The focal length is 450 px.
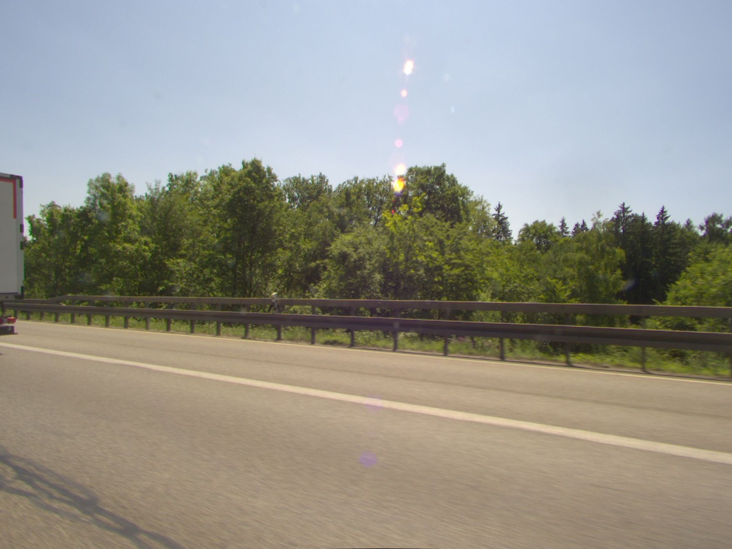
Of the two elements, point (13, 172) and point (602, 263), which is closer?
point (13, 172)

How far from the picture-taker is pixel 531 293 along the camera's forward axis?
33.8m

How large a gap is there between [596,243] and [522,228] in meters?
24.6

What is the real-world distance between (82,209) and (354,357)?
113 feet

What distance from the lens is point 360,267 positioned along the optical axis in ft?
68.8

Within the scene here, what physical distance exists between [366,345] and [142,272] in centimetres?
2211

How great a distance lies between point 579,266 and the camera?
32852 millimetres

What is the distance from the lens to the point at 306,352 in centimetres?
1043

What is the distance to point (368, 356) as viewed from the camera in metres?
9.76

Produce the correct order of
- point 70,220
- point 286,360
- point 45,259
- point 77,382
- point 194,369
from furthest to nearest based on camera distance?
point 45,259 > point 70,220 > point 286,360 > point 194,369 > point 77,382

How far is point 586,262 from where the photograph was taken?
31394 mm

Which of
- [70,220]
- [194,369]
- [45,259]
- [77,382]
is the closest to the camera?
[77,382]

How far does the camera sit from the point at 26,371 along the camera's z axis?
322 inches

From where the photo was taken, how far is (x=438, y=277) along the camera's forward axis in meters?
22.1

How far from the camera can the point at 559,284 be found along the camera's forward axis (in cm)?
3291

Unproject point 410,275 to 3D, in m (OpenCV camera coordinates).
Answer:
(2.01, 0.02, 20.16)

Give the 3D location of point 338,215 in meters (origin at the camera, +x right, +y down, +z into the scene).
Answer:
(-1.59, -3.33, 26.61)

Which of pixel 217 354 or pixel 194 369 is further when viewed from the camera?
pixel 217 354

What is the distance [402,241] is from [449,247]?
8.50ft

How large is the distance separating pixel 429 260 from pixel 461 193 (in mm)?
26281

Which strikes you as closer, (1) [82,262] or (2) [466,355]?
(2) [466,355]

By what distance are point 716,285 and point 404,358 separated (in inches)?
385

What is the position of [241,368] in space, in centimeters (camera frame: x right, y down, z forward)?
(-227, 167, 829)
